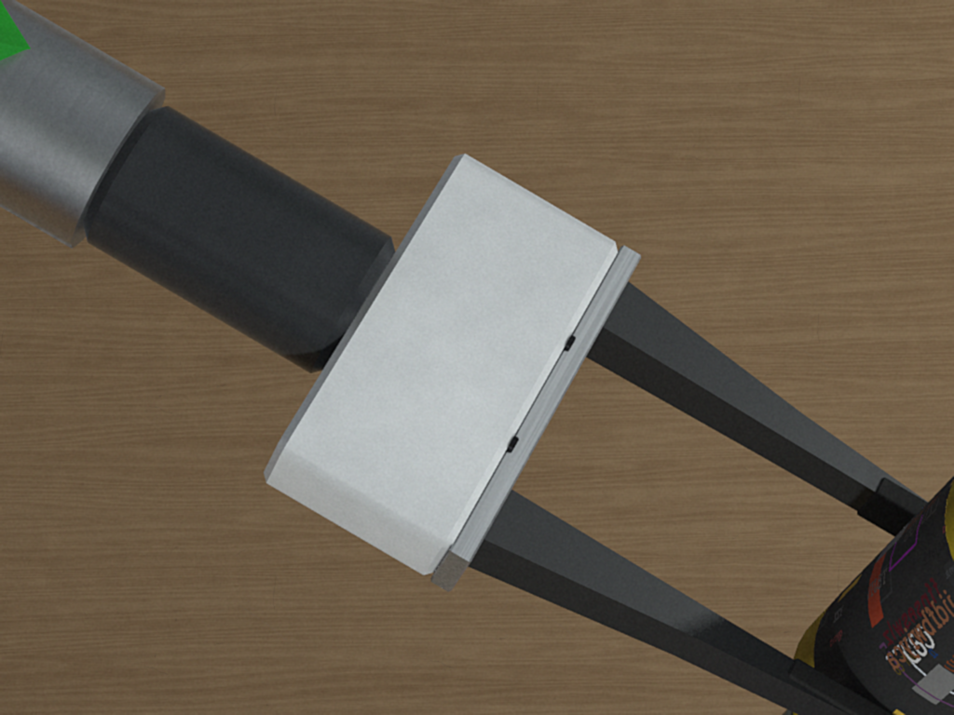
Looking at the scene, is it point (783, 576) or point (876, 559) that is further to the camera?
point (783, 576)

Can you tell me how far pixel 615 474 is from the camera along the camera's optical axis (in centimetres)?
204.2

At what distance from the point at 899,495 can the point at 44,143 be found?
235 mm

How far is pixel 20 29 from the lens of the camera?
0.782m

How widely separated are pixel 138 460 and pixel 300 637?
163 mm

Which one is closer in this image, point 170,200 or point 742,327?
point 170,200

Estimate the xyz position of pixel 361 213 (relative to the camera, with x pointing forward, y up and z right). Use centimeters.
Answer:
(212.3, 9.7, -7.8)

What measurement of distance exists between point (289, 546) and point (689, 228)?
0.351 metres

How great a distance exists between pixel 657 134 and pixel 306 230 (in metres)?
1.386

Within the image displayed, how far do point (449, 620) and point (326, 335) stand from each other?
48.45 inches

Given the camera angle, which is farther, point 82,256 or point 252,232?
point 82,256

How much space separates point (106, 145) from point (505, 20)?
143.1cm

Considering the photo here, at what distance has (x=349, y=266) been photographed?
779 millimetres

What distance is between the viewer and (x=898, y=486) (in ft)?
2.652

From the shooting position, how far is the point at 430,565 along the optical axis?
774 mm

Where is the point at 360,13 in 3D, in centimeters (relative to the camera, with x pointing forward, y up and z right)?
(219.0, 24.0, -8.1)

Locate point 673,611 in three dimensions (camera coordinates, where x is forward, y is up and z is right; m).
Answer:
(0.775, -0.063, 0.048)

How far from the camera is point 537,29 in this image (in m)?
2.186

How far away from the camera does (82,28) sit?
85.94 inches

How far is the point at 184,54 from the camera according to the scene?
2175 mm

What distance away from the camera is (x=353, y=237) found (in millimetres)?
784
